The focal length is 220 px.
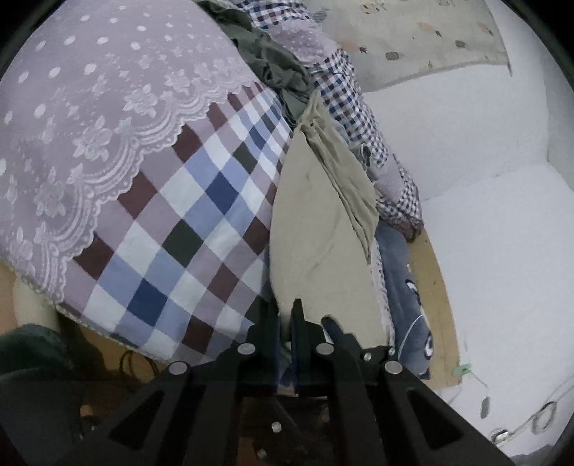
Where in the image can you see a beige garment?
[319, 229]

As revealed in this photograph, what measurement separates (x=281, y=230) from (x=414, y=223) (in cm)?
137.7

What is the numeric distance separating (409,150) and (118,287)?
69.31 inches

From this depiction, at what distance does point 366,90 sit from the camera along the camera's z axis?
1.051 m

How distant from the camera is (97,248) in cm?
9.4

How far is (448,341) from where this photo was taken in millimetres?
925

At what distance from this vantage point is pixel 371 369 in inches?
2.69

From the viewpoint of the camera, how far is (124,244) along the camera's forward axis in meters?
0.107

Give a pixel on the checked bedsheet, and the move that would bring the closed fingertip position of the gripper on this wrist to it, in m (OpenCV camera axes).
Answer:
(187, 229), offset (-0.064, -0.047, 0.008)

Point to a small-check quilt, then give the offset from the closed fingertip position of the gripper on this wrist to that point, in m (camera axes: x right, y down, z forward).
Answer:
[362, 118], offset (0.372, -0.635, 0.715)

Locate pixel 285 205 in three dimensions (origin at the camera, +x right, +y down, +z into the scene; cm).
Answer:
(0.3, -4.4, 22.1)

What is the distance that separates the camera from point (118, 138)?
0.300 feet

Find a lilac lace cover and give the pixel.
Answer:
[89,107]

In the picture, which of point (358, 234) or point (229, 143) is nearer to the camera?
point (229, 143)

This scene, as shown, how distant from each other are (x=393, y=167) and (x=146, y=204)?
1.272 meters

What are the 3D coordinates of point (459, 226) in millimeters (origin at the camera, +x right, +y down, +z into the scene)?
(1390, -174, 1318)

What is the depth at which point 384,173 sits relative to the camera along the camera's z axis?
3.404 ft

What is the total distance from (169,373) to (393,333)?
0.982m

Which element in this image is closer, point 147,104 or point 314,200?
point 147,104

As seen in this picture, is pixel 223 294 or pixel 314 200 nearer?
pixel 223 294

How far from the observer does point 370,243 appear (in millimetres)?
651
